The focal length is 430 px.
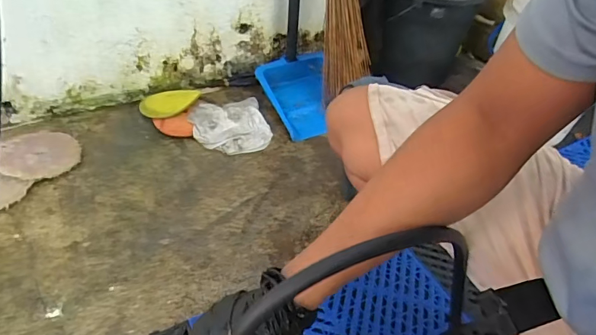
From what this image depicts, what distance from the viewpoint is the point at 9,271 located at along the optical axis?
703mm

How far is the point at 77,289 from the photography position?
687 mm

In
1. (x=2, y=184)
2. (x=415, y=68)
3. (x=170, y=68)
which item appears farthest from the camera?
(x=415, y=68)

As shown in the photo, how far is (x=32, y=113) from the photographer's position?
96.3cm

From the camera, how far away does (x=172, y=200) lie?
32.85 inches

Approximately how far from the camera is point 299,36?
1178 millimetres

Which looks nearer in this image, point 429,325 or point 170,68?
point 429,325

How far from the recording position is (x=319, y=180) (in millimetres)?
905

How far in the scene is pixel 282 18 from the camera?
1.12m

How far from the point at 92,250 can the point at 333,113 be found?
482mm

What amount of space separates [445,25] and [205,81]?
613 mm

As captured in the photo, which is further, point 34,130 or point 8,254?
point 34,130

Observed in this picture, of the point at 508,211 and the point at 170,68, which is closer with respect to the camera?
the point at 508,211

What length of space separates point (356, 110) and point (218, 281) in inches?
14.49

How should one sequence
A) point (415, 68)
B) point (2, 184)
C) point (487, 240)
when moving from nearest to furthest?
point (487, 240)
point (2, 184)
point (415, 68)

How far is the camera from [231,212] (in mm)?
829

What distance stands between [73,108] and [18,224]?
33.2 centimetres

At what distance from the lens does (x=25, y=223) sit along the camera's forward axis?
773 millimetres

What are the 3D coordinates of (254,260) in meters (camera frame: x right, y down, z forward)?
(-0.076, 0.164, 0.753)

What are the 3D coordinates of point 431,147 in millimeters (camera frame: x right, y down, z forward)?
(111, -17, 358)

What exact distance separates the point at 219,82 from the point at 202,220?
0.46 meters

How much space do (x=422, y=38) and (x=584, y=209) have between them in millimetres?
833

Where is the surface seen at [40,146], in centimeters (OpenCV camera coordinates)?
(-53.2, -4.3, 88.6)
